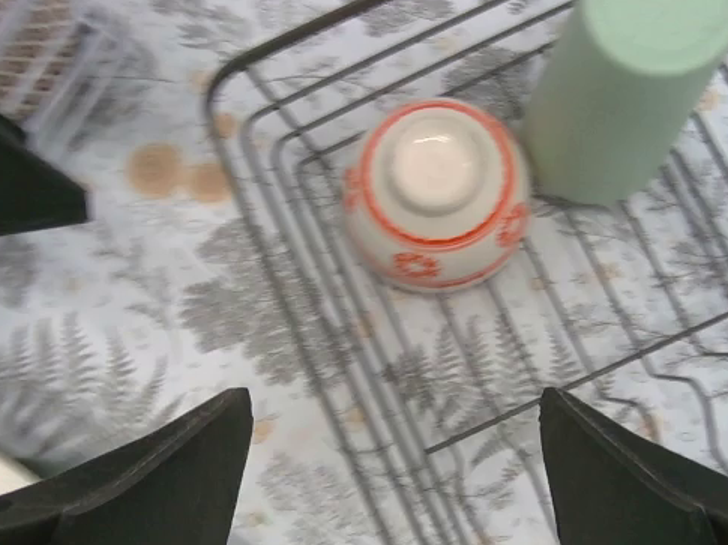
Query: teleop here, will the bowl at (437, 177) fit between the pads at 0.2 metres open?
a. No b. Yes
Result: b
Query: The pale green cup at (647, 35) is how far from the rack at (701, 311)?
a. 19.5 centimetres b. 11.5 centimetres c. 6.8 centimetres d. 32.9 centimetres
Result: a
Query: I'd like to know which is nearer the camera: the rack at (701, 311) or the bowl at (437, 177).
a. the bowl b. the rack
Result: a
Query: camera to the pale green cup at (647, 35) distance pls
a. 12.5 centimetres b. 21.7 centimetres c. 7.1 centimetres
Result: b
